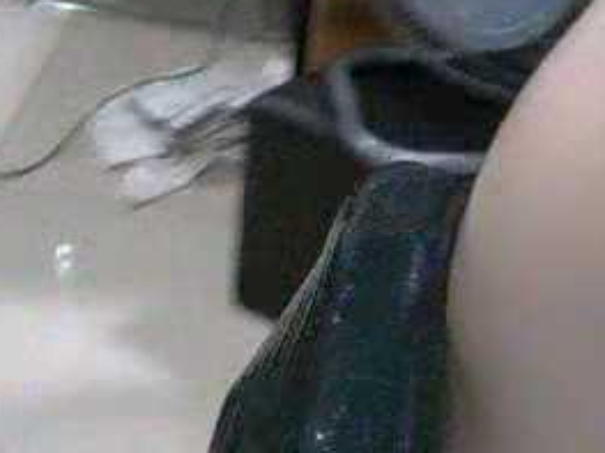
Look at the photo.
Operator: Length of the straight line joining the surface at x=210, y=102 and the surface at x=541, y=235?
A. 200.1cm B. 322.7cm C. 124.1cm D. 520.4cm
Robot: C
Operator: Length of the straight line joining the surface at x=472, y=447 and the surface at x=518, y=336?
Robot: 1.1cm
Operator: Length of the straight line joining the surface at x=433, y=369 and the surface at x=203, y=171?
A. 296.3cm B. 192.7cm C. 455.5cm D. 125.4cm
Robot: D
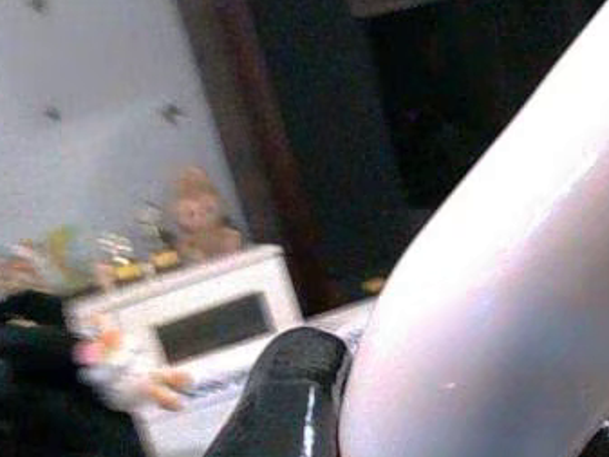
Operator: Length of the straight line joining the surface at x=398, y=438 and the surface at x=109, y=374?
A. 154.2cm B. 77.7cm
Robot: B
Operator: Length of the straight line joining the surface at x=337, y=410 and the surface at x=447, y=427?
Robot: 1.2cm
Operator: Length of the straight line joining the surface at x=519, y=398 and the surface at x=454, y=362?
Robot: 0.6cm
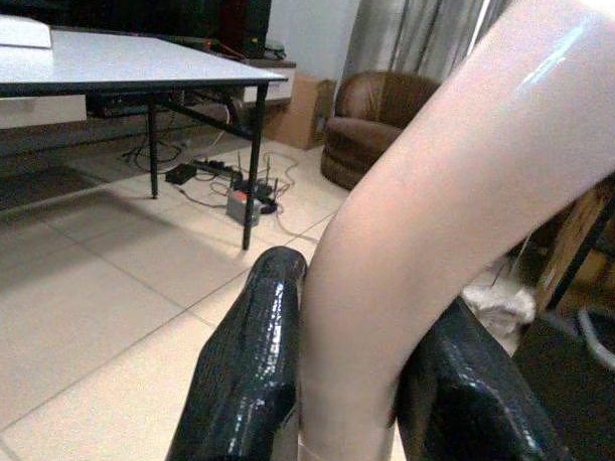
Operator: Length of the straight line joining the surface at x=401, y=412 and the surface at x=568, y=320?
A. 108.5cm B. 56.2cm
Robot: A
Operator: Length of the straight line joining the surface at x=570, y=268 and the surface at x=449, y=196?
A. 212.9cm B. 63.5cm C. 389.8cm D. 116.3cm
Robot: D
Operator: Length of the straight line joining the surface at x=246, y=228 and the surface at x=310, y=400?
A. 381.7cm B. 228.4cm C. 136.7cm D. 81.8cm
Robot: C
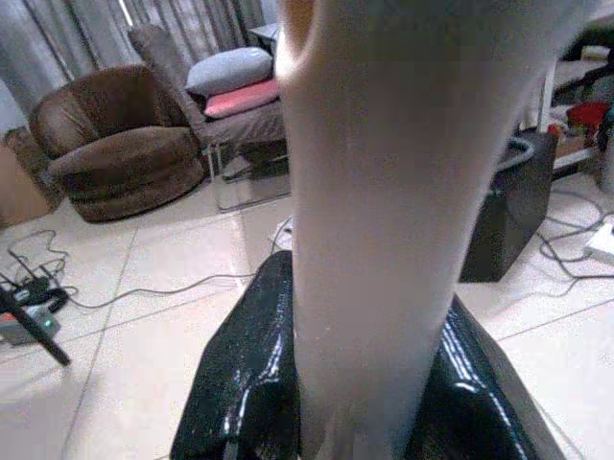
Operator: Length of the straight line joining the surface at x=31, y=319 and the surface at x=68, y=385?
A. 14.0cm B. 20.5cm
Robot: B
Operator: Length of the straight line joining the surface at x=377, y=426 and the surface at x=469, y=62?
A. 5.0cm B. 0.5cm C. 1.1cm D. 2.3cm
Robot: A
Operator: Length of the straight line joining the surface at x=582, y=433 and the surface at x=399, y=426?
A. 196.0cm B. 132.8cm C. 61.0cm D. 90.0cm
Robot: D
